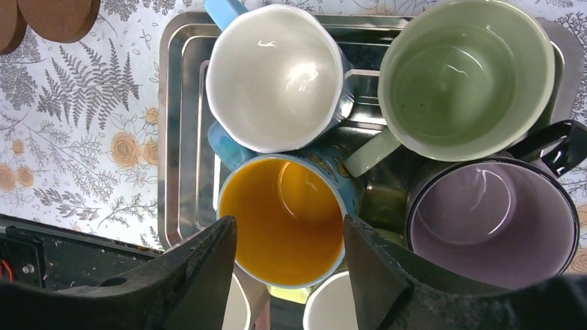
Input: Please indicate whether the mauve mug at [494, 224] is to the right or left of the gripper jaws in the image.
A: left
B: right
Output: B
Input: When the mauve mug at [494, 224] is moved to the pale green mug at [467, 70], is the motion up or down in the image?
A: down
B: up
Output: B
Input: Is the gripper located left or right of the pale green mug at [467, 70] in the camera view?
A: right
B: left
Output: B
